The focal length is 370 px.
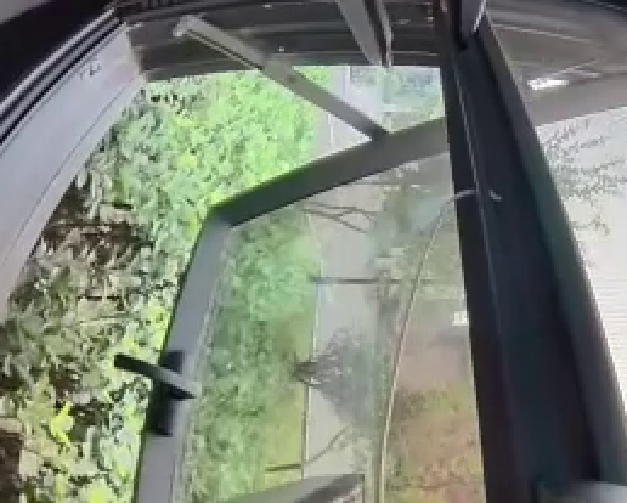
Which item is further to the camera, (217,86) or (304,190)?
(217,86)

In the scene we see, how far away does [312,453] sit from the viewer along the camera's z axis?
14.57 inches

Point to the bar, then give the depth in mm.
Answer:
[509, 312], 100 mm

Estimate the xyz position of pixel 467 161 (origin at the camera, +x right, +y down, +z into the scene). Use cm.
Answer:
(5.8, -3.7, 13.6)

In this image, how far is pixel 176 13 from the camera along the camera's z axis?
1.460ft

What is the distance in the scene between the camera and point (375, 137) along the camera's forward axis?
0.555 metres

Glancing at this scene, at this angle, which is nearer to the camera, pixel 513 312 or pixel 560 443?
pixel 560 443

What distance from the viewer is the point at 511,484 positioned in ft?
0.256

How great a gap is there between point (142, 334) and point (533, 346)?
67.0 centimetres

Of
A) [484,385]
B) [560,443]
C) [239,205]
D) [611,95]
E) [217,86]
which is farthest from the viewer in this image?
[217,86]

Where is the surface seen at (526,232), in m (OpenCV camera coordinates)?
(0.070, -0.008, 0.110)

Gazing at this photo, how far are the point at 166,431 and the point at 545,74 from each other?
698 mm

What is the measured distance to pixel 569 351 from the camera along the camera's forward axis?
0.086 m

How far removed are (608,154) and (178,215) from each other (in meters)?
0.761

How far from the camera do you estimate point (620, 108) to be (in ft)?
1.304

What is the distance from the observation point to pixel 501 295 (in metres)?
0.103

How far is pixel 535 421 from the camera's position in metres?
0.082

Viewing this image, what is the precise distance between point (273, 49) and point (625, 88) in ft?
1.605
